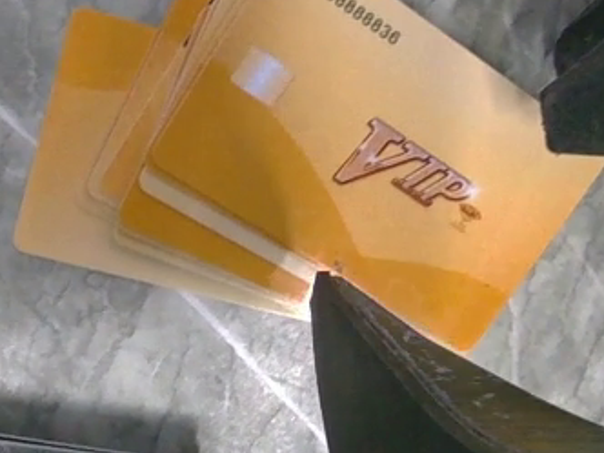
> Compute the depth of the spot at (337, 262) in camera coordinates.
17.2 cm
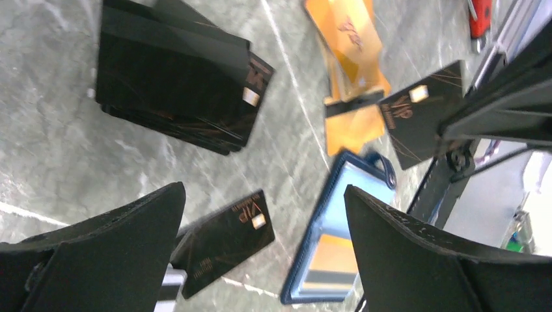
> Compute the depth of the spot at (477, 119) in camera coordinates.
19.3 cm
